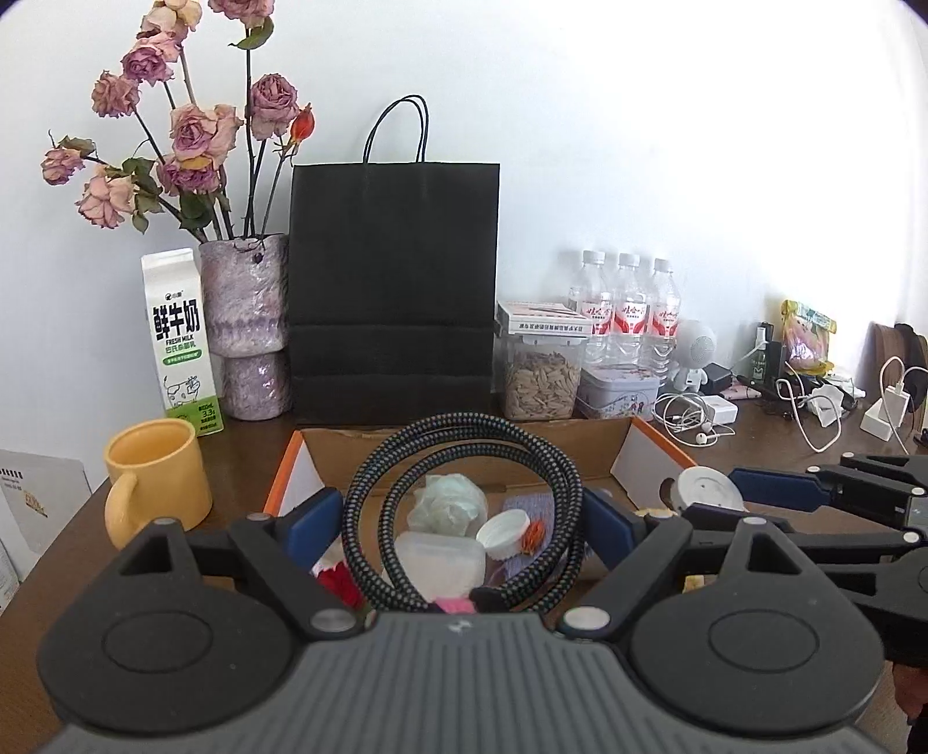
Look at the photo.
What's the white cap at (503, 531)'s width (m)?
0.038 metres.
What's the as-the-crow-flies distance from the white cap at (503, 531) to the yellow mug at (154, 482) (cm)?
27.8 centimetres.
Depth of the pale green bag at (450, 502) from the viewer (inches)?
12.1 inches.
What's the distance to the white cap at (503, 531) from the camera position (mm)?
288 millimetres.
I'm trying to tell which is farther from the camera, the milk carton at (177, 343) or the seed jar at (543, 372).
The seed jar.
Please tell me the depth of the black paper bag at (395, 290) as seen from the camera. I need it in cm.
49.9 centimetres.
